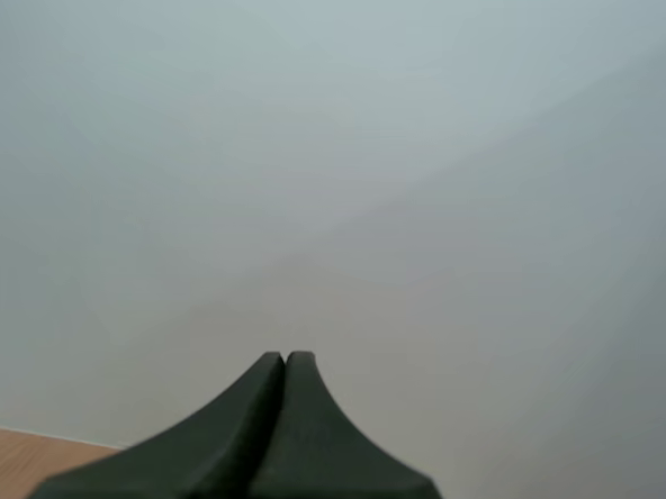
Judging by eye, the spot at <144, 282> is 19.0 inches from the camera.
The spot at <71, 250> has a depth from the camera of 19.0 inches.
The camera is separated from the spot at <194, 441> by 2.6 inches.
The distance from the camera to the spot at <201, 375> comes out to 19.5 inches.
